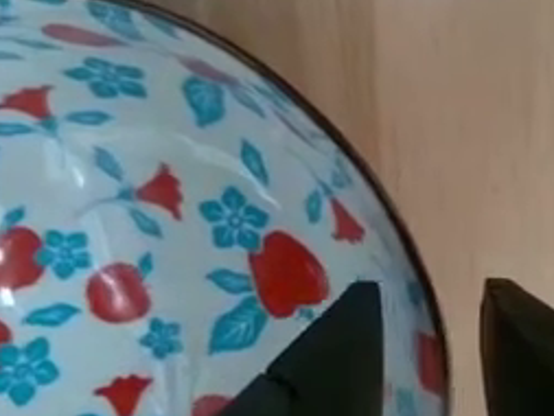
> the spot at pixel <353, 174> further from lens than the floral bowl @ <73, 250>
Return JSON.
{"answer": false}
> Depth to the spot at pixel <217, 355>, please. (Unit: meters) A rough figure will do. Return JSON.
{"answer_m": 0.17}
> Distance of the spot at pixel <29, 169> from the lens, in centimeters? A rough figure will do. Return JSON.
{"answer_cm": 16}
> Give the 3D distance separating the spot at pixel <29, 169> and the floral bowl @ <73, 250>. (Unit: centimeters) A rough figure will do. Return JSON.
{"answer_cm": 2}
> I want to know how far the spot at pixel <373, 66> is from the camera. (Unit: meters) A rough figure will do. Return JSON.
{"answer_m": 0.15}
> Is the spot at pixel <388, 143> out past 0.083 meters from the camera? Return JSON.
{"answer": true}
